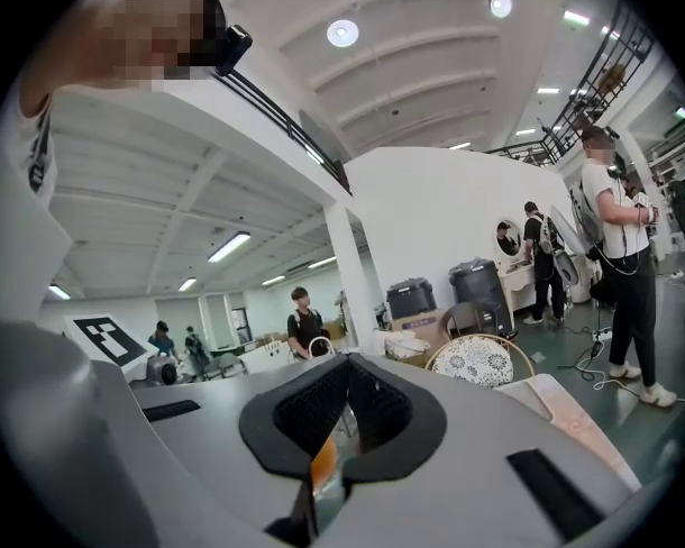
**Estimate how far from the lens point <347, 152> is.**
4.245 meters

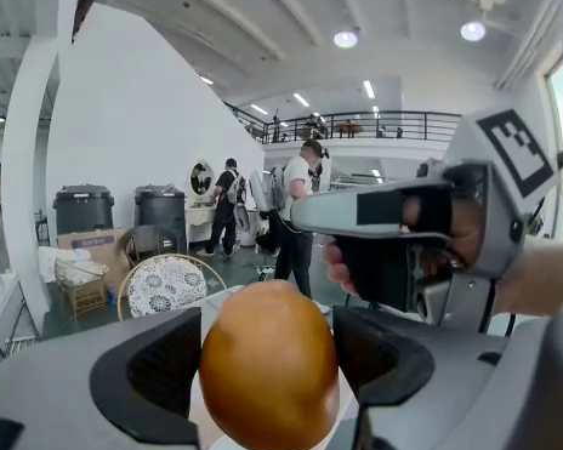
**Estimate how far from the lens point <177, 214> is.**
1.921 meters

